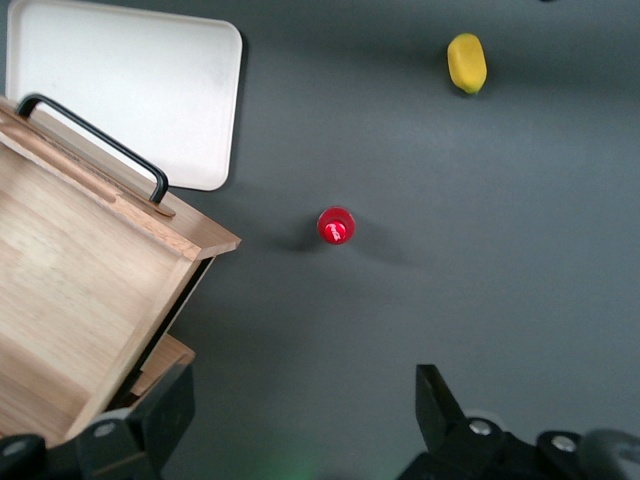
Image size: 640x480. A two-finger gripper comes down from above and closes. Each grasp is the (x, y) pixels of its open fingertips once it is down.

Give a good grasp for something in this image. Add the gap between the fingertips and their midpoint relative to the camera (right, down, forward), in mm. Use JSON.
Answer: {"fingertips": [[441, 80], [485, 54]], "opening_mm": 77, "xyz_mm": [216, -269, 595]}

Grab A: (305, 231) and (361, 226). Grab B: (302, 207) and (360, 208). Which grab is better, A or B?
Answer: A

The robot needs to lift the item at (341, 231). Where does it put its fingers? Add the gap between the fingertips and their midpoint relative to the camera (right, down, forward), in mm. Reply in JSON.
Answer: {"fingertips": [[335, 209], [337, 250]], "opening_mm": 52, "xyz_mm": [15, -14, 494]}

